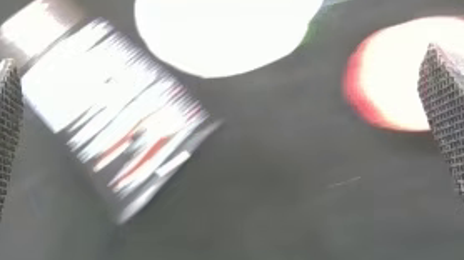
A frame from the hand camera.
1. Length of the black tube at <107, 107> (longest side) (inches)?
5.8
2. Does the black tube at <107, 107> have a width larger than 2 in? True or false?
True.
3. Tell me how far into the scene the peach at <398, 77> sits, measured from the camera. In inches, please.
12.8
